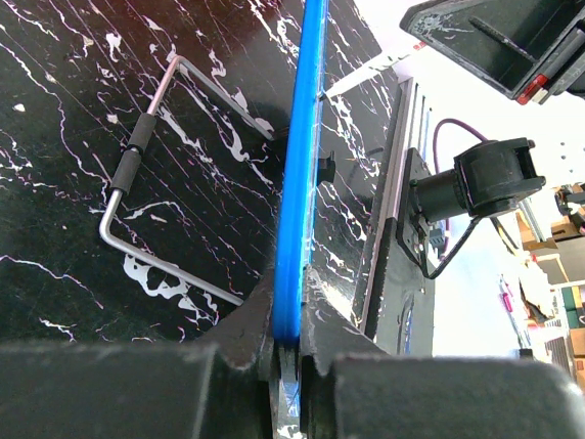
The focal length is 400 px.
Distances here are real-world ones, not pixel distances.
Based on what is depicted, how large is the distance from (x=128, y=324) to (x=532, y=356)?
3.026ft

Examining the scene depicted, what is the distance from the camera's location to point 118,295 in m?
0.21

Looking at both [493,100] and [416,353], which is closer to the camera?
[416,353]

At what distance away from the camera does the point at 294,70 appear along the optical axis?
0.42 m

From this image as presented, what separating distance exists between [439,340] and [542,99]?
1.137 feet

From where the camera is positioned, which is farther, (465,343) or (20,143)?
(465,343)

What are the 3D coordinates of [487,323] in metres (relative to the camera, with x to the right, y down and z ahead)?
(0.339, 0.182, 0.687)

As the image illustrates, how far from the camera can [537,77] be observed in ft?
0.82

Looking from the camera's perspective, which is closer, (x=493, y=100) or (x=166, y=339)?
(x=166, y=339)

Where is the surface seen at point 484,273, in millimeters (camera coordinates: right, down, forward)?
(367, 104, 758)

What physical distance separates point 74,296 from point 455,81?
0.75m

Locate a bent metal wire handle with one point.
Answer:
[126,170]

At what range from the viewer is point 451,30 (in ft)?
0.79

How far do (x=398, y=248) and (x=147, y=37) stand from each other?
0.34 m

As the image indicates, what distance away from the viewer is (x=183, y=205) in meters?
0.26

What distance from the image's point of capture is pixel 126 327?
207mm

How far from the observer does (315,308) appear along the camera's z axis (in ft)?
0.35

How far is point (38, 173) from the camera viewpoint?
196 mm
